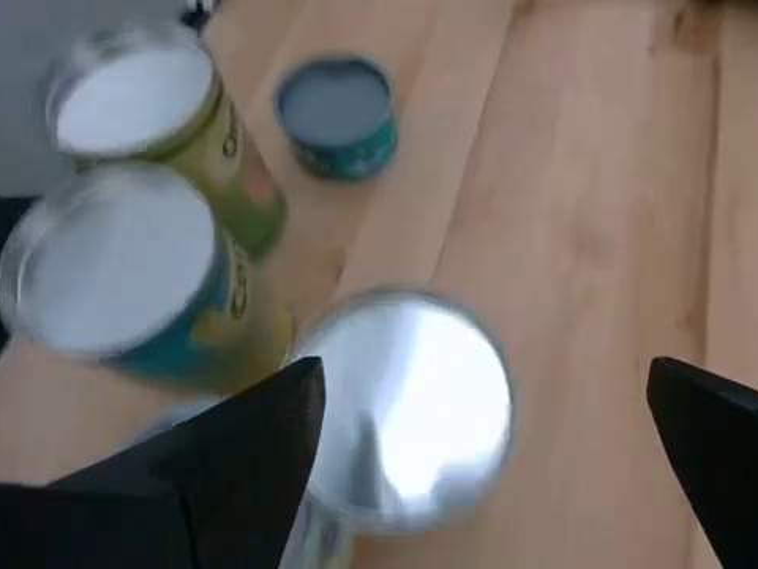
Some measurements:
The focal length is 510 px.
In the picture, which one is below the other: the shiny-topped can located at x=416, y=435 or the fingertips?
the shiny-topped can located at x=416, y=435

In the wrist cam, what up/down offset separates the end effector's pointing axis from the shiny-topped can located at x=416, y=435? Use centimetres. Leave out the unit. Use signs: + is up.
-3.1

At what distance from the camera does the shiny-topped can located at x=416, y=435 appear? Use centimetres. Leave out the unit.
13.9

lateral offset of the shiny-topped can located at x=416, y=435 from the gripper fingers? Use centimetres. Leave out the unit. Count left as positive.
+1.9

